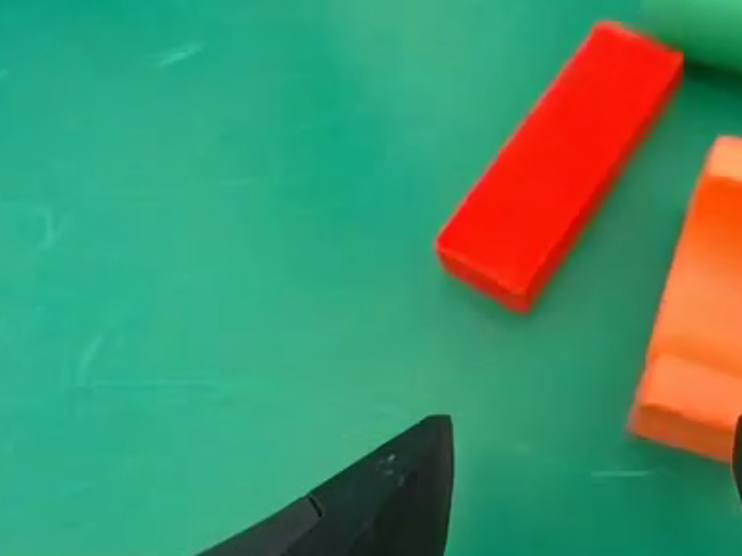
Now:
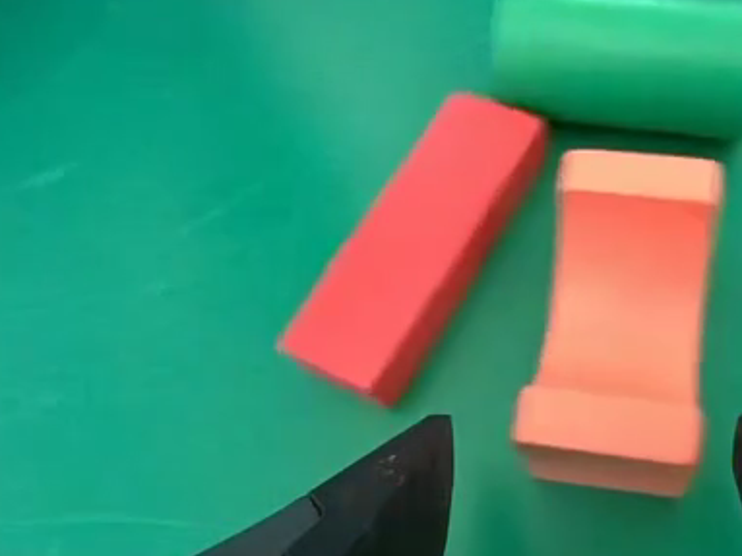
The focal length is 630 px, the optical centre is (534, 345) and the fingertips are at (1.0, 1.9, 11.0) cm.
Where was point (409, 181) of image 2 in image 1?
[558, 104]
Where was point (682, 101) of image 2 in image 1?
out of view
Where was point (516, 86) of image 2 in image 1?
[660, 23]
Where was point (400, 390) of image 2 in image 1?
[533, 297]
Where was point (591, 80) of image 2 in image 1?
[735, 30]
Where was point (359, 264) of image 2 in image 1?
[510, 178]
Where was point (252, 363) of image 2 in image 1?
[397, 256]
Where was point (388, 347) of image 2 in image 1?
[537, 259]
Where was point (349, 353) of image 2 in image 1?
[499, 260]
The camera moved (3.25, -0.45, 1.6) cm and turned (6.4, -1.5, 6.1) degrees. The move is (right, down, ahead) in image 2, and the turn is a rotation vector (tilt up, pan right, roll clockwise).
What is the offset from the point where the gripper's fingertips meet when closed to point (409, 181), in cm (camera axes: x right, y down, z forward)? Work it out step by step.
Match in image 1: (558, 104)
Lens distortion: small
With the camera's turn undone = (558, 104) rotated by (-6.4, 1.5, -6.1) degrees = (552, 179)
Shift in x = 552 − 409 = 143 px
Pixels from centre = 552 − 534 = 18 px
Depth = (focal length × move right − pixels from centre × move ahead) / shift = (630 × 3.25 − 18 × 1.6) / 143 = (2047.5 − 28.8) / 143 = 2018.7 / 143 = 14.1 cm
Right of the camera = (x − centre x) × depth / focal length = (409 − 534) × 14.1 / 630 = -2.8 cm
Down from the camera = (y − centre y) × depth / focal length = (181 − 345) × 14.1 / 630 = -3.7 cm
Offset = (right, down, depth) − fingertips = (-2.8, -3.7, 14.1) − (1.0, 1.9, 11.0) = (-3.8, -5.6, 3.1) cm
Would closing now pinch that exact spot? no
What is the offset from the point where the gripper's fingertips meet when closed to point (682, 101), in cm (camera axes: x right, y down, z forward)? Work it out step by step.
Match in image 1: out of view, so can't triangulate
Depth ≈ 13.7 cm
Right of the camera = (x − centre x) × depth / focal length = (682 − 534) × 13.7 / 630 = 3.2 cm
Down from the camera = (y − centre y) × depth / focal length = (101 − 345) × 13.7 / 630 = -5.3 cm
Offset = (right, down, depth) − fingertips = (3.2, -5.3, 13.7) − (1.0, 1.9, 11.0) = (2.2, -7.2, 2.7) cm
Would closing now pinch that exact spot? no
